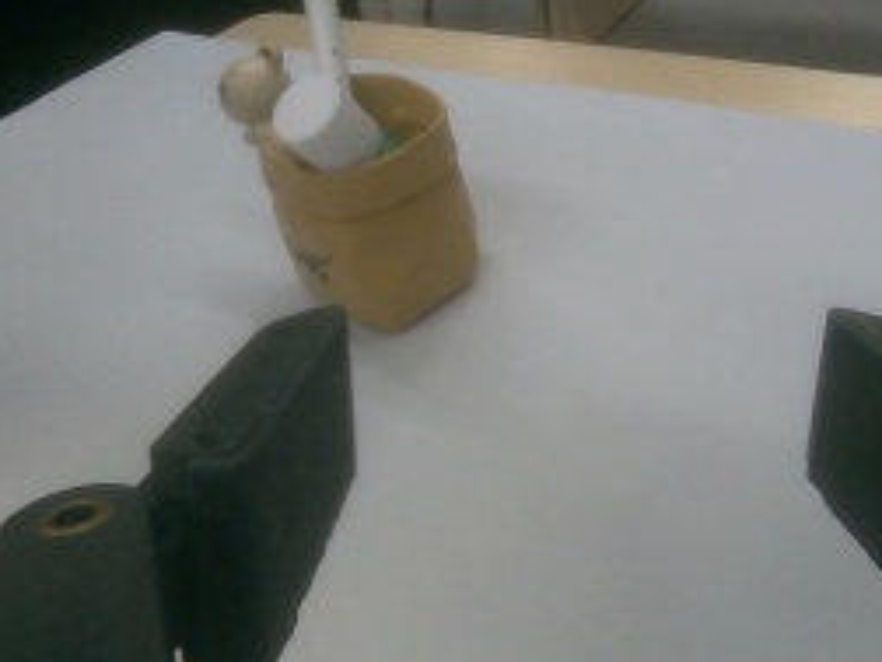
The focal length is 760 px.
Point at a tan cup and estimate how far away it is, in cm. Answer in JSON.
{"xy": [376, 215], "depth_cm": 26.8}
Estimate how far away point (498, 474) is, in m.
0.25
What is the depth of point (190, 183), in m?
0.42
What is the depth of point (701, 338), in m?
0.28
